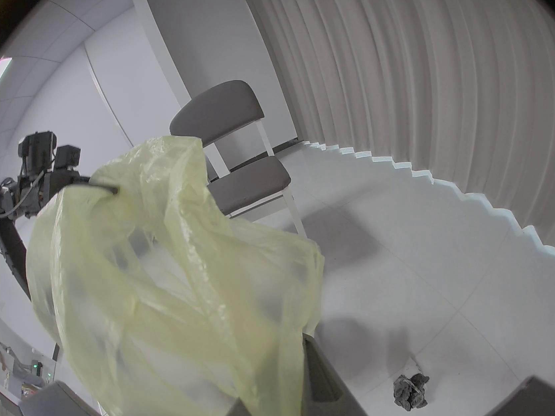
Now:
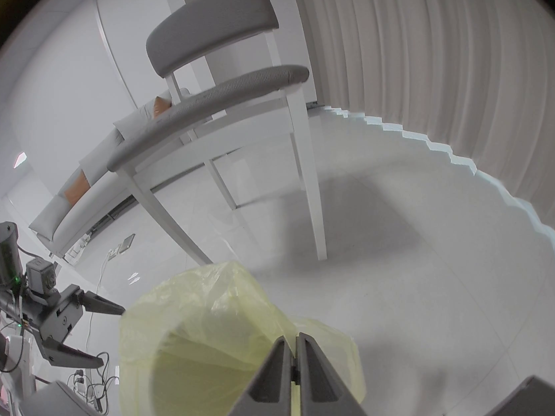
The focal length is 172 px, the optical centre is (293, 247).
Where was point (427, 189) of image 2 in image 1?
[388, 207]
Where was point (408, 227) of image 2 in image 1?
[371, 240]
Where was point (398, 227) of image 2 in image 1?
[364, 241]
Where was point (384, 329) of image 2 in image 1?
[358, 307]
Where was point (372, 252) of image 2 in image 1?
[347, 261]
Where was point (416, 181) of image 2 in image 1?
[379, 202]
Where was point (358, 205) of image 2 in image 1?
[336, 230]
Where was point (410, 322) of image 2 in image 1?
[375, 301]
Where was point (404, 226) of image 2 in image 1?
[369, 239]
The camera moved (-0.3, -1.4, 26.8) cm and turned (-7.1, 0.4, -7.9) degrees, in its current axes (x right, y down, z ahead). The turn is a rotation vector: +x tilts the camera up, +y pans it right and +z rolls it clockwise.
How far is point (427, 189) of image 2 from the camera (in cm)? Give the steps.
In image 1: (388, 207)
Lens distortion: too large to triangulate
Depth ≈ 58.6 cm
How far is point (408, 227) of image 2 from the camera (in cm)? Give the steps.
In image 1: (371, 240)
Lens distortion: too large to triangulate
Depth ≈ 49.9 cm
